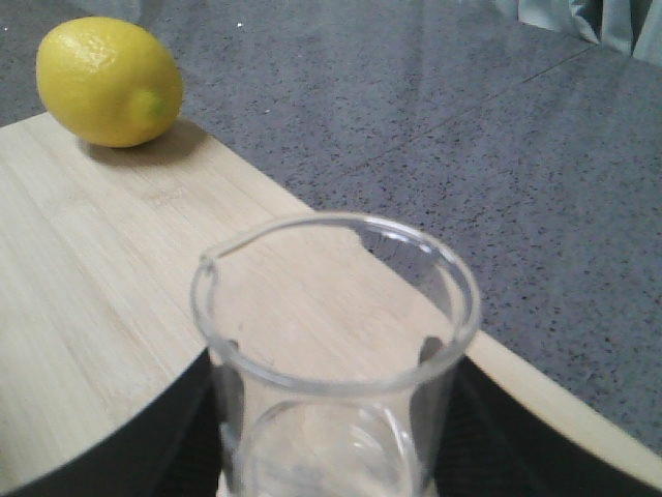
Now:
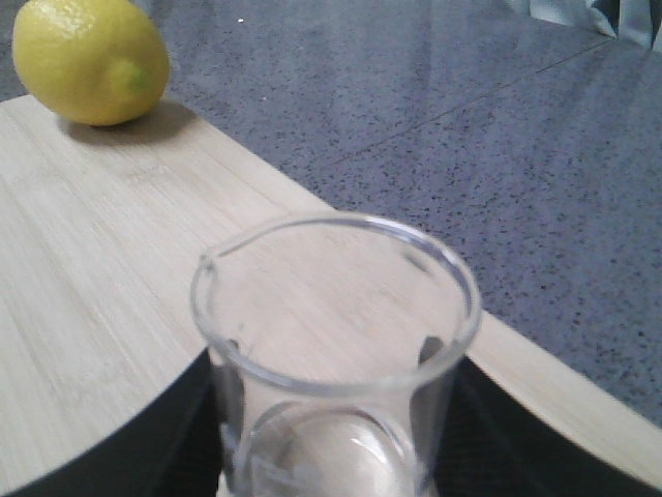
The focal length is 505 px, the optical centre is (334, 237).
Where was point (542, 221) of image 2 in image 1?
[525, 234]
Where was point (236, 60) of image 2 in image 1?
[238, 69]
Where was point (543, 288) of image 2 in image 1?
[524, 299]
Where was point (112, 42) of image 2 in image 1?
[132, 75]
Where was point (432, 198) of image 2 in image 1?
[426, 213]
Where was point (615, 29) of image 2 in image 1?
[598, 36]
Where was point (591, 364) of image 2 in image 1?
[563, 368]
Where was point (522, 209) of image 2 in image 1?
[507, 223]
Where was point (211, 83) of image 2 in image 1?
[216, 94]
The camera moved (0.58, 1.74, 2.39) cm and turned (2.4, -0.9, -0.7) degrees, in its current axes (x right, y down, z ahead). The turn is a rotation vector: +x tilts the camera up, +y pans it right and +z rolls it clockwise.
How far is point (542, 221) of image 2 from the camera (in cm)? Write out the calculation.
In image 1: (525, 234)
Lens distortion: small
Without the rotation = (525, 234) rotated by (-2.4, 0.9, 0.7) degrees = (534, 258)
Shift in y = 258 - 221 = 37 px
Pixels from centre = 258 - 237 = 21 px
Depth = (focal length × move down - pixels from centre × move ahead) / shift = (505 × 1.74 - 21 × 2.39) / 37 = (878.7 - 50.19) / 37 = 828.51 / 37 = 22.4 cm
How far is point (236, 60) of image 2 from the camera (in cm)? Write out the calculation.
In image 1: (238, 69)
Lens distortion: small
Without the rotation = (238, 69) rotated by (-2.4, 0.9, 0.7) degrees = (249, 92)
Shift in y = 92 - 60 = 32 px
Pixels from centre = 92 - 237 = -145 px
Depth = (focal length × move down - pixels from centre × move ahead) / shift = (505 × 1.74 - (-145) × 2.39) / 32 = (878.7 - (-346.55)) / 32 = 1225.25 / 32 = 38.3 cm
